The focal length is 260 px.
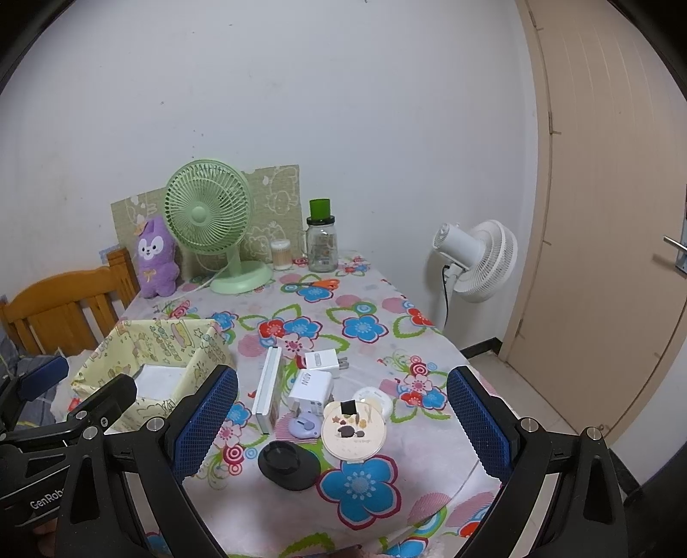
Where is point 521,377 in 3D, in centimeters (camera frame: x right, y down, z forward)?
(100.0, 46.1, 116.8)

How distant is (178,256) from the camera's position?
0.68 m

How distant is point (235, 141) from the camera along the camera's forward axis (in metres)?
0.60

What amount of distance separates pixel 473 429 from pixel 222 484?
10.77 inches

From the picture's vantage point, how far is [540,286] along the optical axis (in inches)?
39.54

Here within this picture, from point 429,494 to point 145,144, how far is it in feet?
3.11

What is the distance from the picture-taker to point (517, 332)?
3.896ft

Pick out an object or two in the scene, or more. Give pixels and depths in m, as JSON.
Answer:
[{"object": "white charger block", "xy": [311, 389], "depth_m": 0.314}]

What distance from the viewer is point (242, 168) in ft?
2.09

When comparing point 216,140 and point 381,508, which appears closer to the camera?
point 381,508

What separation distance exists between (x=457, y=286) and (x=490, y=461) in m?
0.83

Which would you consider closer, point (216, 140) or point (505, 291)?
point (216, 140)

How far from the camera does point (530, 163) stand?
0.87 metres

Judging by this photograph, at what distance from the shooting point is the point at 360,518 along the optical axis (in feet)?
0.61

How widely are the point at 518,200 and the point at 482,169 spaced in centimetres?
28.9

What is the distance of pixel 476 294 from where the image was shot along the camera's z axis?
0.75 m

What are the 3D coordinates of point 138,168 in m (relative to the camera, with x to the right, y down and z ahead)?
(-0.581, -0.360, 0.527)

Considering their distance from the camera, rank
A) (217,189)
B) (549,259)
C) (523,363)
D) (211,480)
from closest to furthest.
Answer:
(211,480)
(217,189)
(549,259)
(523,363)
